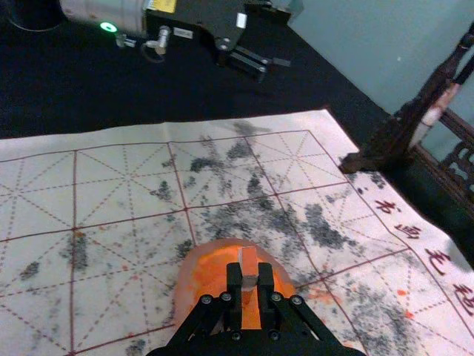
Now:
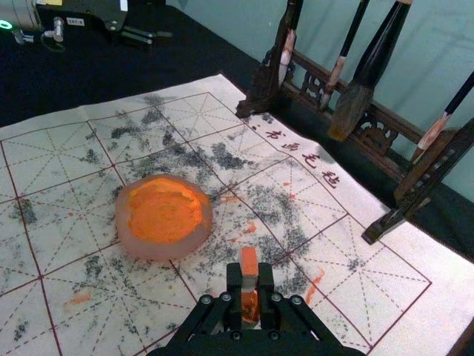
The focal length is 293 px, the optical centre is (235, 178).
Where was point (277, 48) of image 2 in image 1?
[420, 101]
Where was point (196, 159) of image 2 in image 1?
[284, 222]
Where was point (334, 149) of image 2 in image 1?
[469, 248]
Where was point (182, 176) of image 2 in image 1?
[264, 243]
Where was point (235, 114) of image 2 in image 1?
[339, 167]
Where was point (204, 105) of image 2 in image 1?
[302, 147]
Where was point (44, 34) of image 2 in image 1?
[147, 43]
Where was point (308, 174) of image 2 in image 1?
[433, 284]
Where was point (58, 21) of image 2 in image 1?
[165, 31]
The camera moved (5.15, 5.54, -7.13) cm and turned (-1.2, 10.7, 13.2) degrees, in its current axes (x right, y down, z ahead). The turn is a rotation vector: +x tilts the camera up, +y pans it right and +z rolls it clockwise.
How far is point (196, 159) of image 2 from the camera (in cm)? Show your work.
Same point in image 1: (284, 222)
Lens distortion: small
With the camera's turn undone = (284, 222) rotated by (1.2, -10.7, -13.2) degrees = (237, 209)
Parallax in y = 209 - 159 = 50 px
Pixels from centre = 209 - 178 = 31 px
Depth = (focal length · move down - pixels from centre · move ahead) / parallax = (293 · 5.54 - 31 · (-7.13)) / 50 = (1623.22 - (-221.03)) / 50 = 1844.25 / 50 = 36.9 cm
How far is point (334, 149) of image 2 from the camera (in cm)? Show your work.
Same point in image 1: (469, 248)
Lens distortion: small
With the camera's turn undone = (469, 248) rotated by (1.2, -10.7, -13.2) degrees = (398, 191)
Parallax in x = 398 - 334 = 64 px
Pixels from centre = 398 - 235 = 163 px
Depth = (focal length · move right - pixels from centre · move ahead) / parallax = (293 · 5.15 - 163 · (-7.13)) / 64 = (1508.95 - (-1162.19)) / 64 = 2671.14 / 64 = 41.7 cm
